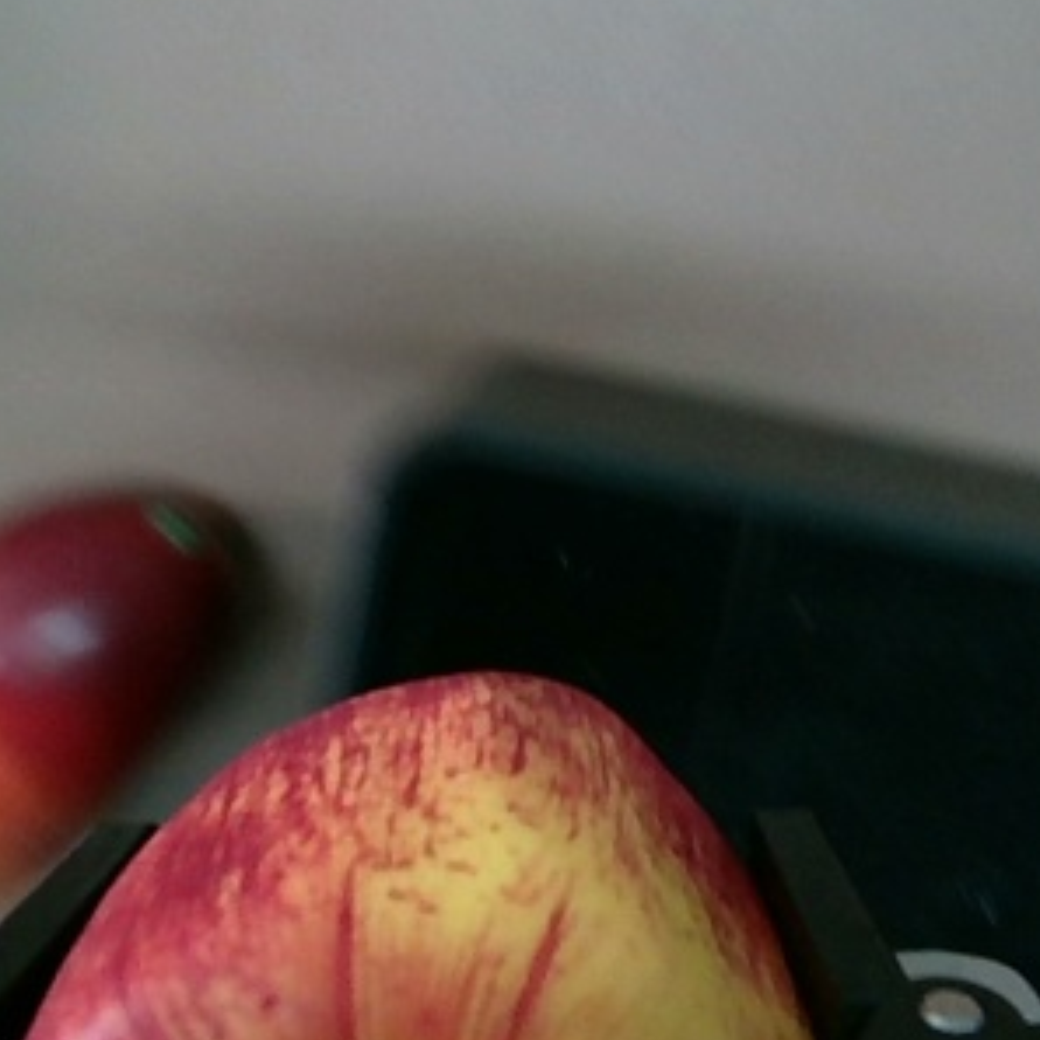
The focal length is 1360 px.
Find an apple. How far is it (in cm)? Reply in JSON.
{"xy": [442, 933], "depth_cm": 10.6}
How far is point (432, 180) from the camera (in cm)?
30.4
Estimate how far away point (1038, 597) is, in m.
0.32
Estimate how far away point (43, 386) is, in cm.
31.5
